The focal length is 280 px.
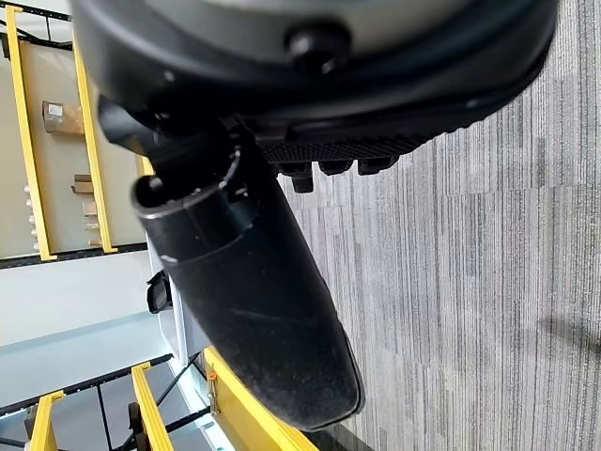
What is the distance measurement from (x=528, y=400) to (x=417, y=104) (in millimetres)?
791

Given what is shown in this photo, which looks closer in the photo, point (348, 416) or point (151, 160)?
point (151, 160)

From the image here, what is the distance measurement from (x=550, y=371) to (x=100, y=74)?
0.780m

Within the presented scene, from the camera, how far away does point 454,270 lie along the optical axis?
2.205 ft

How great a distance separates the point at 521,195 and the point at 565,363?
1.065ft

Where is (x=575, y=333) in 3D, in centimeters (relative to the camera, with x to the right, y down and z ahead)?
(49.9, 18.1, 50.8)

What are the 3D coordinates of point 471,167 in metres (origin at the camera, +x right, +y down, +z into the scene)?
(0.369, -0.140, 0.609)

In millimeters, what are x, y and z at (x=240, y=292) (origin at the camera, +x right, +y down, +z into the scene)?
(-14, 14, 66)

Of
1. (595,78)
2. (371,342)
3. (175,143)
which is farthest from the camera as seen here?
(371,342)

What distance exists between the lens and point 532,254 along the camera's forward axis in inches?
21.43

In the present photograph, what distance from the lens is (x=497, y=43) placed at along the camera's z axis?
4.5 cm

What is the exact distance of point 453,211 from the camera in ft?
2.147

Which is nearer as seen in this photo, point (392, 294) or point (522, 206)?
point (522, 206)

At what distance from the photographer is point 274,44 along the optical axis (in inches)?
1.75

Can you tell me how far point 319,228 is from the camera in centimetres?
105.7

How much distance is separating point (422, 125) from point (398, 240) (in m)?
0.763

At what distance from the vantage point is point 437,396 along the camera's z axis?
2.464ft

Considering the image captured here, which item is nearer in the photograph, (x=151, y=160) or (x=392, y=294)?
(x=151, y=160)

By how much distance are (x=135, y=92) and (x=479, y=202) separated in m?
0.694

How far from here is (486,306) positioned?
2.050ft

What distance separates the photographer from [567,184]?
0.488m

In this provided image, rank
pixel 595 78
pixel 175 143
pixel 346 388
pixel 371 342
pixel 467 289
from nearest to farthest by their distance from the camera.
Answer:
pixel 175 143
pixel 346 388
pixel 595 78
pixel 467 289
pixel 371 342

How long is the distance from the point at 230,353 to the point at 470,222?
0.681m
